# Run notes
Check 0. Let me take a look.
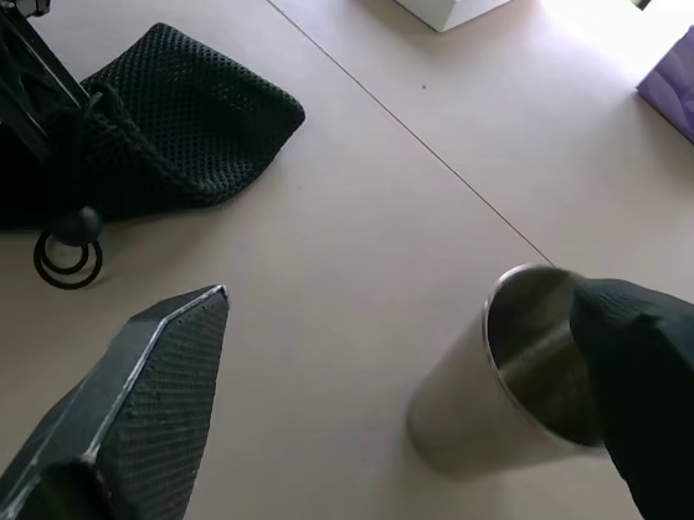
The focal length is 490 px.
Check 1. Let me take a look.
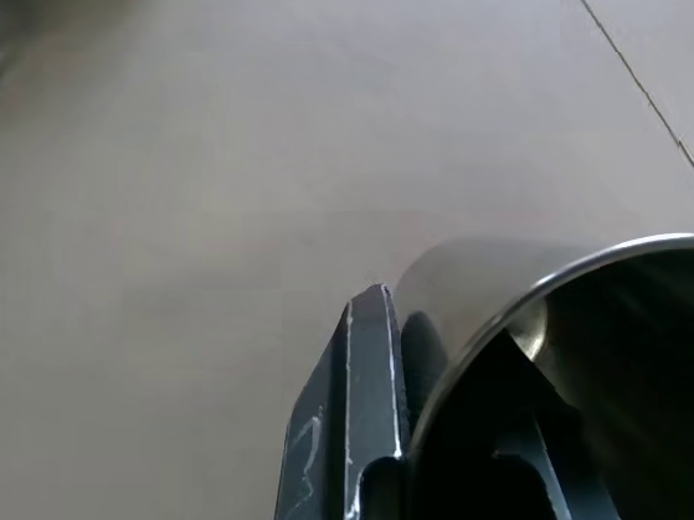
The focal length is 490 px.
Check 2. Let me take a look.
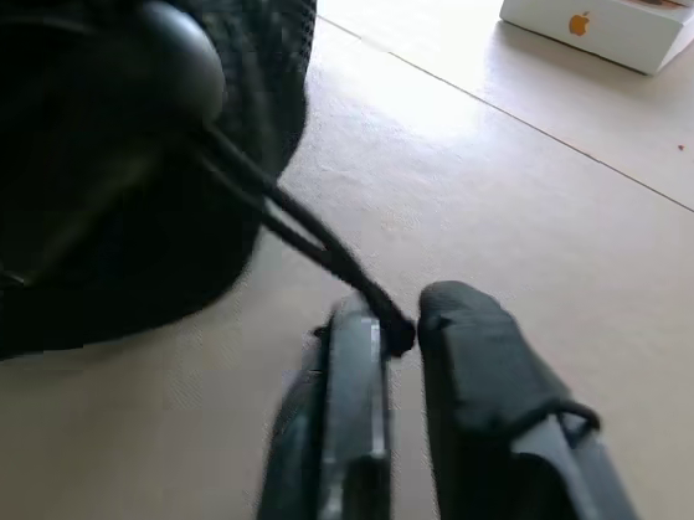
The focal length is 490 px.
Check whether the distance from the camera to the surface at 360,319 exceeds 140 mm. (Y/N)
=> N
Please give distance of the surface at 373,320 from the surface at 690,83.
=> Roughly 262 mm
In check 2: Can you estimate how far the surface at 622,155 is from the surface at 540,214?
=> Roughly 60 mm
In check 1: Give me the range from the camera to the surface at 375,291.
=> Roughly 93 mm
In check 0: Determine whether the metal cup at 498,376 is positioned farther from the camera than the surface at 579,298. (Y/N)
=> Y
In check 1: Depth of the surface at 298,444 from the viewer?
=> Roughly 62 mm
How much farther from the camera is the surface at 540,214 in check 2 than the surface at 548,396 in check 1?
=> 109 mm
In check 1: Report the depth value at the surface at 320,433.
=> Roughly 60 mm
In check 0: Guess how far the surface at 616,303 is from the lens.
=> Roughly 80 mm
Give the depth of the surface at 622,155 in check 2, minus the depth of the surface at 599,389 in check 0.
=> 109 mm
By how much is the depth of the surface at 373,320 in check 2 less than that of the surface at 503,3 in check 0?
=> 349 mm
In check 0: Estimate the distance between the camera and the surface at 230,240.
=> Roughly 226 mm
